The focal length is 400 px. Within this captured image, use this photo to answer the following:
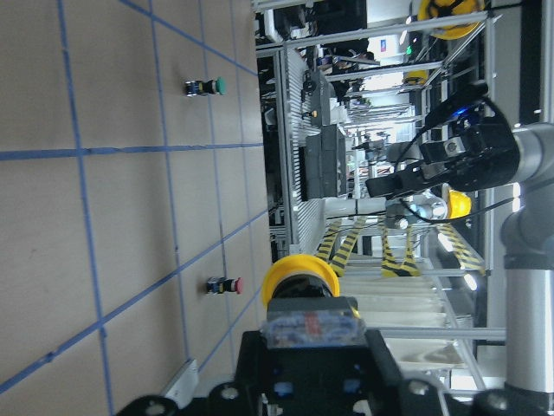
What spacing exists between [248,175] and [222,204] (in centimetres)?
23.4

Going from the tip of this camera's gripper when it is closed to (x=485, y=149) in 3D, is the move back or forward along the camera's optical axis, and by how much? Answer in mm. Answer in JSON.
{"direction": "forward", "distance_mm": 265}

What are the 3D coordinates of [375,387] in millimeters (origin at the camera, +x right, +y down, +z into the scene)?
(31, 57, 129)

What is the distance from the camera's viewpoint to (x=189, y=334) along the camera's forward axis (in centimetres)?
80.7

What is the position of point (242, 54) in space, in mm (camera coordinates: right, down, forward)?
(-111, -471, 1217)

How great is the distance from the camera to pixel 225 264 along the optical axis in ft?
3.334

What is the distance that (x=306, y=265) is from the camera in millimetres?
194

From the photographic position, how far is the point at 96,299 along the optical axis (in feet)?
1.805

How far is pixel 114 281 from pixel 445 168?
477mm

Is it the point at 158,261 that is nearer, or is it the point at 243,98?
the point at 158,261

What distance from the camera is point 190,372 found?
2.608ft

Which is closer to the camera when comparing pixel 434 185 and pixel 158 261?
pixel 434 185

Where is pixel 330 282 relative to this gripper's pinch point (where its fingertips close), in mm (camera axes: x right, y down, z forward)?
(12, -22, 34)

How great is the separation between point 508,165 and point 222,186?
0.699 metres

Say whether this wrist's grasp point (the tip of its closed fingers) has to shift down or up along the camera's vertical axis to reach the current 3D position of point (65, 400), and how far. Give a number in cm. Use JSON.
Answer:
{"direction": "down", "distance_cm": 17.6}

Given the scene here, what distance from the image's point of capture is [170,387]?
0.720m

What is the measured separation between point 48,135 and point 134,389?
400mm

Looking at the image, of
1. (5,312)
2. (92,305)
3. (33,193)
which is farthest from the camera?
(92,305)

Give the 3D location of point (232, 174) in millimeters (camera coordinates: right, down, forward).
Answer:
(-127, -95, 1088)

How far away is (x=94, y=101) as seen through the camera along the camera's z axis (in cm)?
56.7

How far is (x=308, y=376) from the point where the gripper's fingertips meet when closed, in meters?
0.027

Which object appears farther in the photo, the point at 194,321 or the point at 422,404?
the point at 194,321

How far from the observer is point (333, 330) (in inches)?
5.52

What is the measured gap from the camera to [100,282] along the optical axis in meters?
0.562

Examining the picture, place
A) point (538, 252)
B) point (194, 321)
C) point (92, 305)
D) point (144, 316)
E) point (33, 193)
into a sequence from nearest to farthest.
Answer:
point (33, 193) < point (92, 305) < point (538, 252) < point (144, 316) < point (194, 321)

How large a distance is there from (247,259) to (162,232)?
1.566 feet

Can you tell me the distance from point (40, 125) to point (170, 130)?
310mm
